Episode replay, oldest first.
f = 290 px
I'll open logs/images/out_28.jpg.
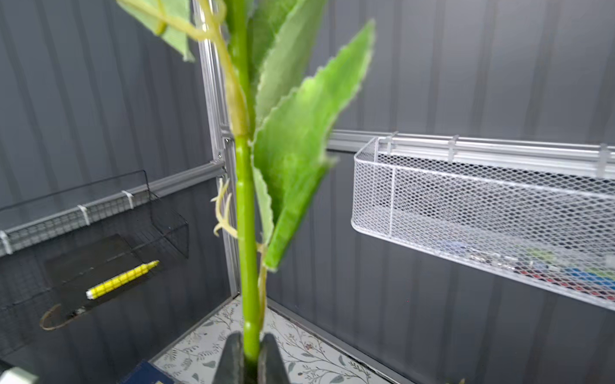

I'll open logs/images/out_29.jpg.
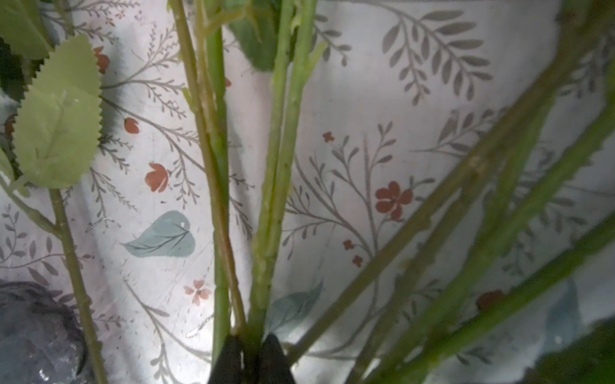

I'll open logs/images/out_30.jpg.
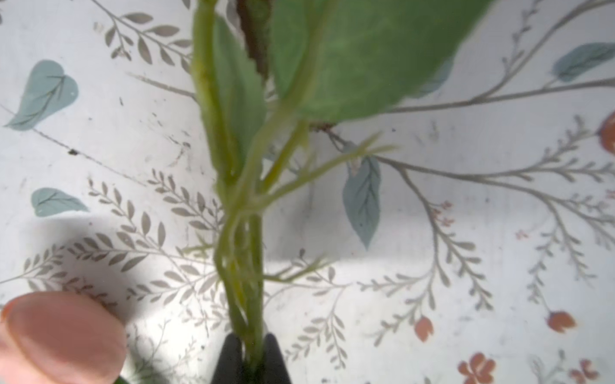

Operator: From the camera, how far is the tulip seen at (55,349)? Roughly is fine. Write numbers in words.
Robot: Eight centimetres.
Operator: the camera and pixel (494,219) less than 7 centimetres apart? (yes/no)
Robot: No.
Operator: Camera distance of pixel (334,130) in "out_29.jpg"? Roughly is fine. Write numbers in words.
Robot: Twelve centimetres.
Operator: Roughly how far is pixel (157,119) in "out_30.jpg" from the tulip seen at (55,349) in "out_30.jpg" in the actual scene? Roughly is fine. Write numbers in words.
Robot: Eight centimetres.
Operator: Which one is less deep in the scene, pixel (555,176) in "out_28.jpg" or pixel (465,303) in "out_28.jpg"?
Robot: Pixel (555,176) in "out_28.jpg".
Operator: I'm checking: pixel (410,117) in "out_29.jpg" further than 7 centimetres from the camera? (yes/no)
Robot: Yes.
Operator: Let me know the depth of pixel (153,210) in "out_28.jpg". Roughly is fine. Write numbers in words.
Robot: Sixty-three centimetres.
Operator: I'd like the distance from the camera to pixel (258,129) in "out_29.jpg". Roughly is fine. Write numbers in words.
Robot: Twelve centimetres.
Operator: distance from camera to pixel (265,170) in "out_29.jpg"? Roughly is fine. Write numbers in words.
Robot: Twelve centimetres.
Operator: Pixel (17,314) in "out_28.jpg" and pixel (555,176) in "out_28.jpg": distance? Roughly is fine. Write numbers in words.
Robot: Eighty-five centimetres.
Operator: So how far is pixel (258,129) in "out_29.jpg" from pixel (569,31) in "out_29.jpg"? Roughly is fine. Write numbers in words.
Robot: Eleven centimetres.
